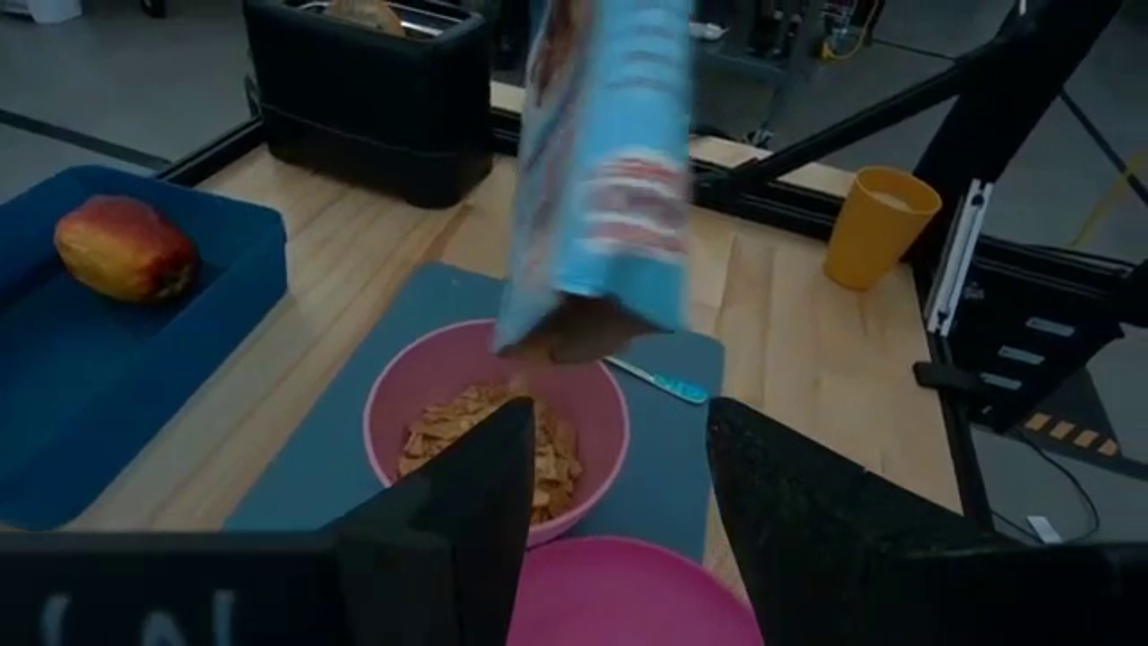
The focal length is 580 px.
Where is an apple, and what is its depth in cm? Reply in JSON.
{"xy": [126, 250], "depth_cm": 41.8}
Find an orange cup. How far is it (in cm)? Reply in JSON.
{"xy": [890, 207], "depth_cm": 52.4}
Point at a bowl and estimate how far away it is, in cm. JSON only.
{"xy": [449, 361], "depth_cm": 39.1}
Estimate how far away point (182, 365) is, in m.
0.39
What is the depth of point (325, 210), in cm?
57.9
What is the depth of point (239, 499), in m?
0.36
